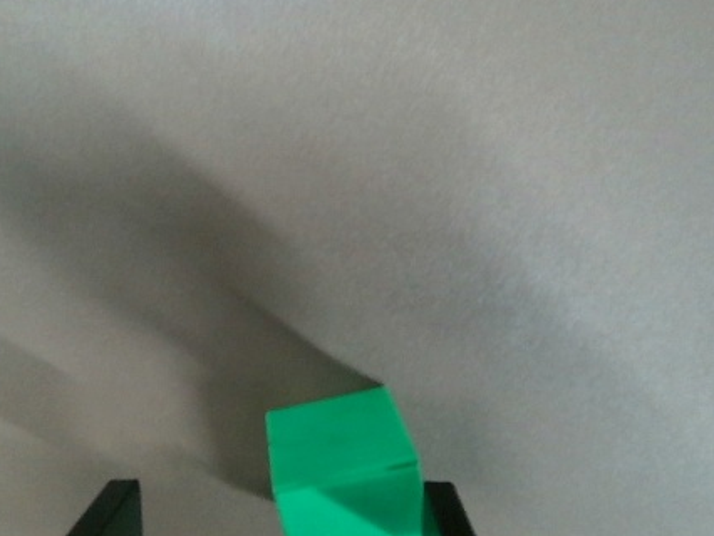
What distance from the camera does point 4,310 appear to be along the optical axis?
144 millimetres

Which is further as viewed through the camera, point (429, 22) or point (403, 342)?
point (403, 342)

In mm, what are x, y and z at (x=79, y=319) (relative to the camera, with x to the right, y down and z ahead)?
(-65, 12, 148)

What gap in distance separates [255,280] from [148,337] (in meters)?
0.029

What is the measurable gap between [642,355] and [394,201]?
0.083 m

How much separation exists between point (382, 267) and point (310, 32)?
0.055 m

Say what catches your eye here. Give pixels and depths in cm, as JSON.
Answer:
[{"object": "green cube", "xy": [347, 493], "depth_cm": 13.6}]

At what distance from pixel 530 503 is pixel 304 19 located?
0.475 feet

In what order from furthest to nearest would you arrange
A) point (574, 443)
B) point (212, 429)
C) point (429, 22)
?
point (574, 443)
point (212, 429)
point (429, 22)

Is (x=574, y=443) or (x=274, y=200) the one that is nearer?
(x=274, y=200)

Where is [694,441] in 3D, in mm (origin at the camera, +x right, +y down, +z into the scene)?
(98, 50, 191)

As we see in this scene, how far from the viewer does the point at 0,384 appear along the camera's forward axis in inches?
5.89

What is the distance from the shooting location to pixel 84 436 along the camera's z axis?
0.158 metres

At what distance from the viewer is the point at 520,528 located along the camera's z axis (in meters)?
0.191

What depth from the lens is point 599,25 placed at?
0.145m

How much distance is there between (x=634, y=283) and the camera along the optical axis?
0.555ft

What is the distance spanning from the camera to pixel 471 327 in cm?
16.6

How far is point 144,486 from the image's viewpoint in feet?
0.544
